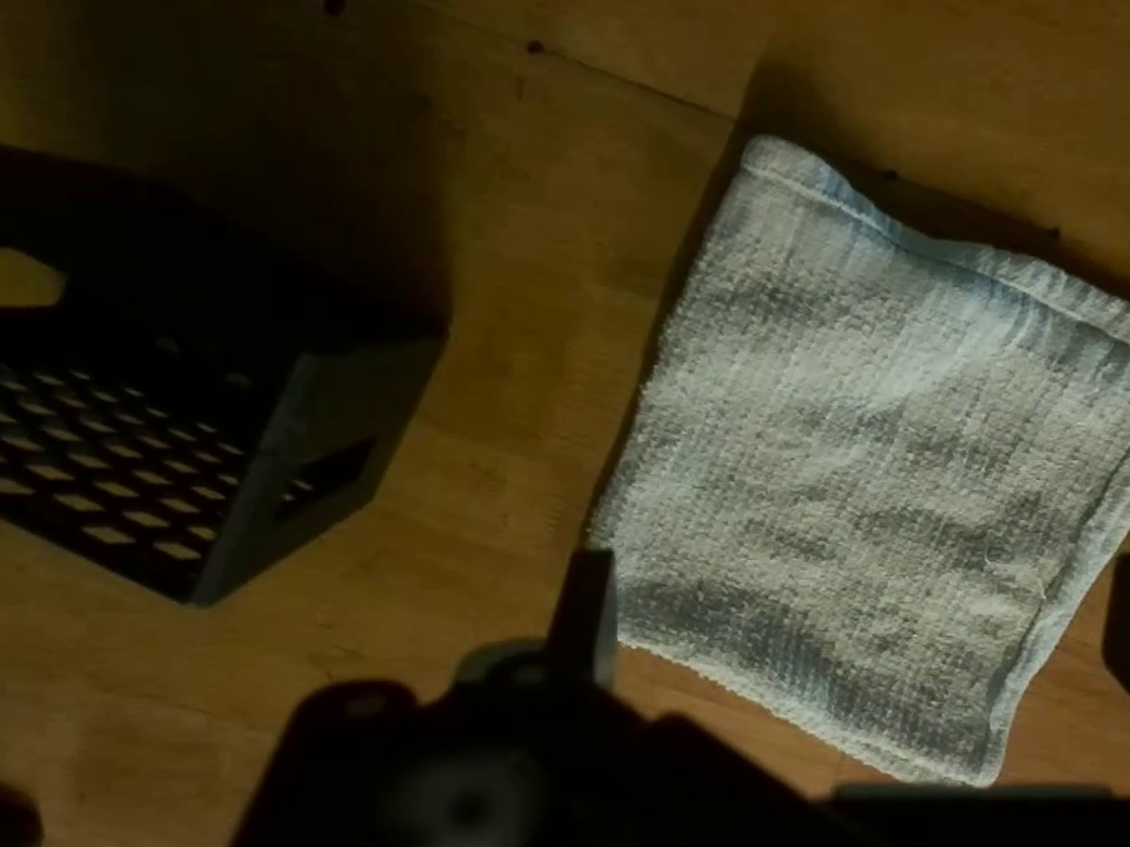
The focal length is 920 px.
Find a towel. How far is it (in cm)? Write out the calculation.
Position in the image: (887, 426)
Edges: (773, 715), (989, 247)
Size in pixels = √((989 - 773)² + (715 - 247)²) = 515 px
True size ≈ 20.3 cm
Distance from the camera = focal length × true size / size in pixels = 920 × 20.3 / 515 = 36.3 cm
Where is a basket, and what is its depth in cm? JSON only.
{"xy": [356, 400], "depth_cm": 29.6}
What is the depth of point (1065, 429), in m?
0.356
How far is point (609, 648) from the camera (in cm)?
13.8
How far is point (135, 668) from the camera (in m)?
0.396
